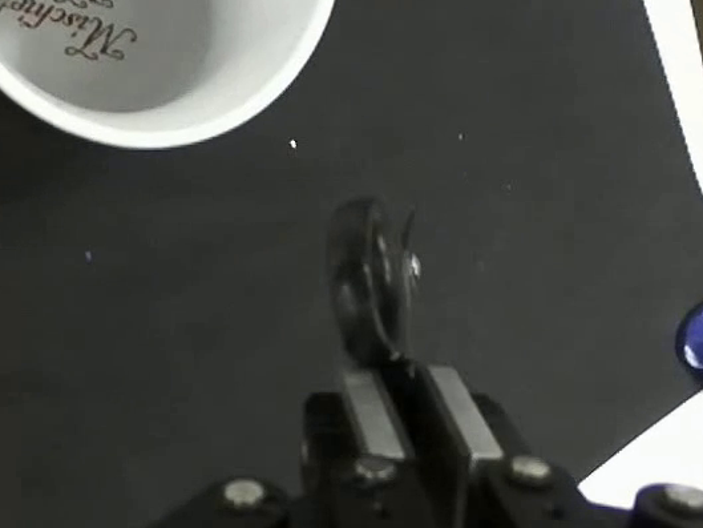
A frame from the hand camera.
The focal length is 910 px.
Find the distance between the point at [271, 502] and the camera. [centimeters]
Looks like 11.9 centimeters.
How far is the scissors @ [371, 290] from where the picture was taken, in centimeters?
Roughly 17.4 centimeters.
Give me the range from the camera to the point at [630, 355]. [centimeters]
I'd say 40.4 centimeters.
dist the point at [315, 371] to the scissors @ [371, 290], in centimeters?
Around 15.8 centimeters.
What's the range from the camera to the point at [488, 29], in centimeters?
Approximately 34.7 centimeters.
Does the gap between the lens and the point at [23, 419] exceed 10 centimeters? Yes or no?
yes
